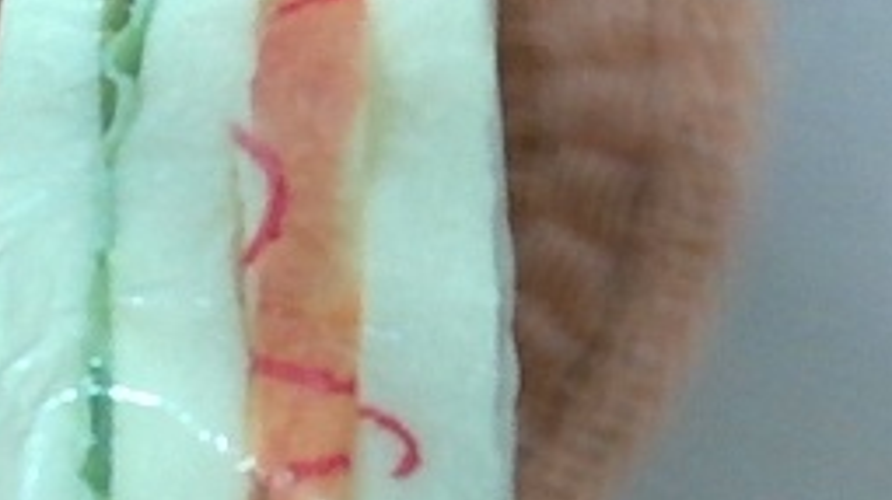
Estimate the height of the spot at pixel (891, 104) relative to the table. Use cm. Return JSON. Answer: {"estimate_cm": 0.0}
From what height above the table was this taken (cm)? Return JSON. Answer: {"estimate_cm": 30.6}
